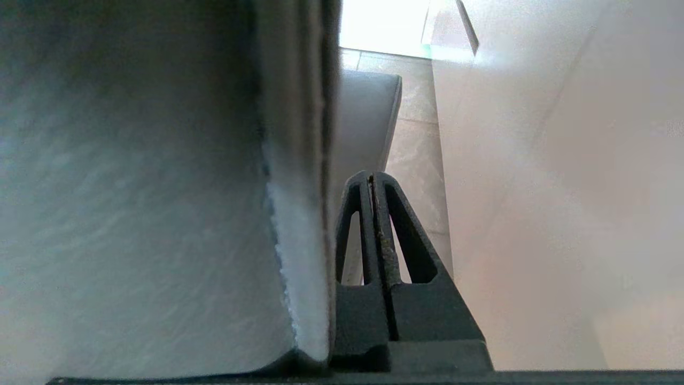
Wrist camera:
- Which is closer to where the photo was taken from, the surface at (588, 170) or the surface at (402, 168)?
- The surface at (588, 170).
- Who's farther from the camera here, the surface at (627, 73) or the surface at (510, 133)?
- The surface at (510, 133).
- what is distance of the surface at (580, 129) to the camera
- 41.4cm.
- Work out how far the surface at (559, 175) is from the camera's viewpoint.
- 44.2cm.
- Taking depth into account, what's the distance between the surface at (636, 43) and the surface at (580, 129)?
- 10.1cm.
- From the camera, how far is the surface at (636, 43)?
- 34.5cm.
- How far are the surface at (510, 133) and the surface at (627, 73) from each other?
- 29.7cm.
